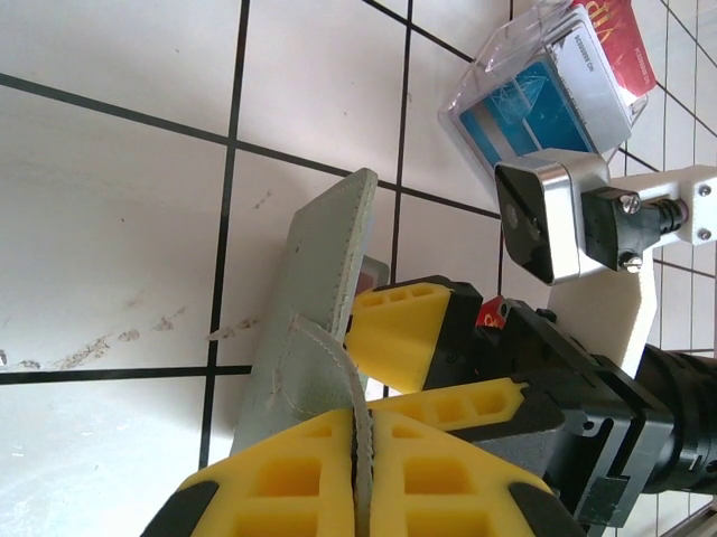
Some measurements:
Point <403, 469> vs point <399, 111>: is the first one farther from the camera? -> no
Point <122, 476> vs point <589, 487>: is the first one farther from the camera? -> yes
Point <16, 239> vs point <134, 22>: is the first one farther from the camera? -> no
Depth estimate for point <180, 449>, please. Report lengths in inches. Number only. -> 7.1
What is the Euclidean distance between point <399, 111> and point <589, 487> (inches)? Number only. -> 8.1
